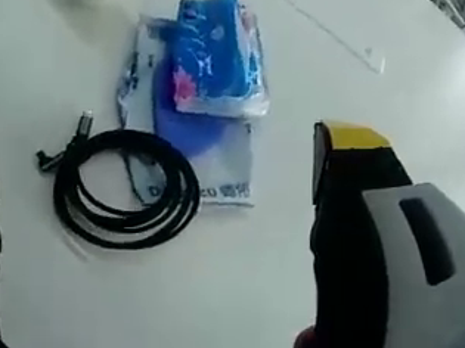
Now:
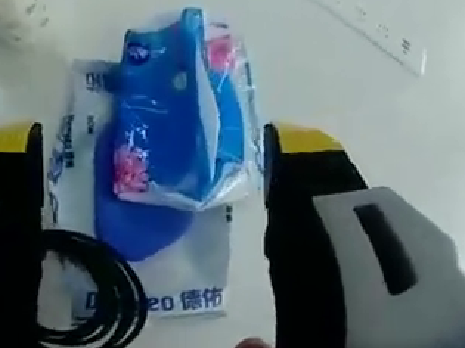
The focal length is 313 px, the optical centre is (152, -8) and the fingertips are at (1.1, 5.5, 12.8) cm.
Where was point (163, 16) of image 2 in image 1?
out of view
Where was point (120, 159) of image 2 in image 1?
[178, 79]
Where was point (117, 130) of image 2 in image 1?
[172, 63]
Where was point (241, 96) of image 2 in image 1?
[255, 53]
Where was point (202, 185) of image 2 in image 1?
[240, 91]
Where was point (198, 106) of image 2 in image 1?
[236, 43]
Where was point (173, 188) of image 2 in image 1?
[219, 95]
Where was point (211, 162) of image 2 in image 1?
[245, 77]
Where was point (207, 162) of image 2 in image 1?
[242, 77]
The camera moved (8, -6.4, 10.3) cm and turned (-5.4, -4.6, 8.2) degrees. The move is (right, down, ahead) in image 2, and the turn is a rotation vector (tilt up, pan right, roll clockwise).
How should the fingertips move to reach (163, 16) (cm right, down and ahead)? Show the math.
Match in image 1: out of view, so can't triangulate
Depth ≈ 31.7 cm
Right of the camera = (x - centre x) · depth / focal length = (163 - 152) · 31.7 / 313 = 1.1 cm
Down from the camera = (y - centre y) · depth / focal length = (16 - (-8)) · 31.7 / 313 = 2.4 cm
Offset = (right, down, depth) - fingertips = (1.1, 2.4, 31.7) - (1.1, 5.5, 12.8) = (0.0, -3.1, 18.9) cm
Between the fingers? no
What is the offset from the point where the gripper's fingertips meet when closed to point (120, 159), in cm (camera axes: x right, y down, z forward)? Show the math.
Match in image 1: (178, 79)
Lens distortion: too large to triangulate
Depth ≈ 18.7 cm
Right of the camera ≈ -2.1 cm
Down from the camera ≈ 11.2 cm
Offset = (right, down, depth) - fingertips = (-2.1, 11.2, 18.7) - (1.1, 5.5, 12.8) = (-3.2, 5.7, 5.9) cm
Between the fingers? no
